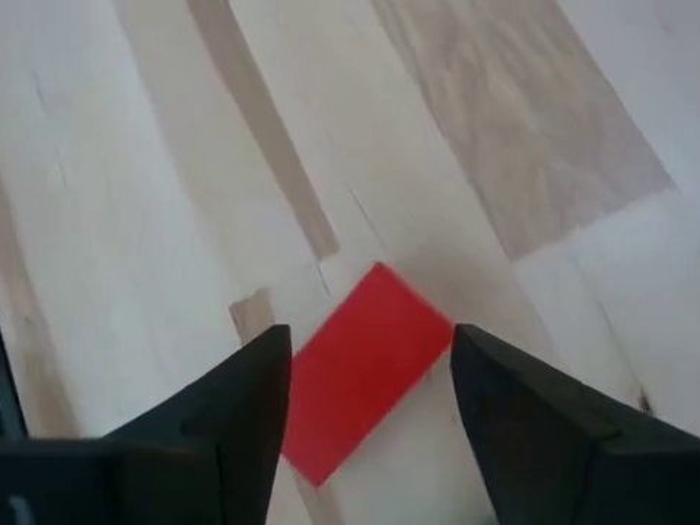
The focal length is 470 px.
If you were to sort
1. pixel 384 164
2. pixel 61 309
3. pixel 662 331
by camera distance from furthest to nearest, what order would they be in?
pixel 61 309
pixel 384 164
pixel 662 331

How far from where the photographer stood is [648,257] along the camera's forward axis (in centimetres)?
12.0

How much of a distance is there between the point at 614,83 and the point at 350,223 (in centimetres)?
7.9

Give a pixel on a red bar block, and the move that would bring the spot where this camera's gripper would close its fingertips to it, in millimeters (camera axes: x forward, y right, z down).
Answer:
(359, 382), offset (8, -3, 11)

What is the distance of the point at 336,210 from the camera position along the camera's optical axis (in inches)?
5.62

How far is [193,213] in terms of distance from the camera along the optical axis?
0.511 feet

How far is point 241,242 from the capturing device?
0.150 m

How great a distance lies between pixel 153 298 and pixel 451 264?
9.8 cm

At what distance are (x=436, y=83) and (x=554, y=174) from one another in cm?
4.2

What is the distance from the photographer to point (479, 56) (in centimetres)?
13.6

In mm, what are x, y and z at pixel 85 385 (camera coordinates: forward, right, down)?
(160, -93, 43)

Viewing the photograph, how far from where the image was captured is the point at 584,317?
12.3 cm

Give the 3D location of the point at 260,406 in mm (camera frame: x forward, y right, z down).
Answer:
(75, -15, 23)

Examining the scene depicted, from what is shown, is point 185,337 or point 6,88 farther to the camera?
point 6,88

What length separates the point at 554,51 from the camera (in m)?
0.131

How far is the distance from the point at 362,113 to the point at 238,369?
0.094 metres

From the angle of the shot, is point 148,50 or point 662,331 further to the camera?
point 148,50

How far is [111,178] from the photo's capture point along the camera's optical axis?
0.166 m
